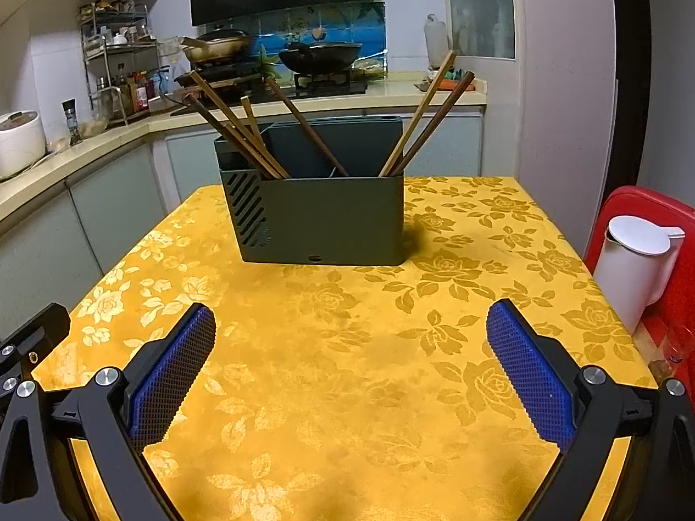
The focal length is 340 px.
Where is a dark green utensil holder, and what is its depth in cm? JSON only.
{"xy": [312, 217], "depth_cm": 37.8}
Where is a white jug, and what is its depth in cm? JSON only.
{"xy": [639, 254], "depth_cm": 39.3}
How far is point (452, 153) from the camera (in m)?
1.065
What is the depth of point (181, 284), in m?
0.384
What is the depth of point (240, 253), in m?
0.443
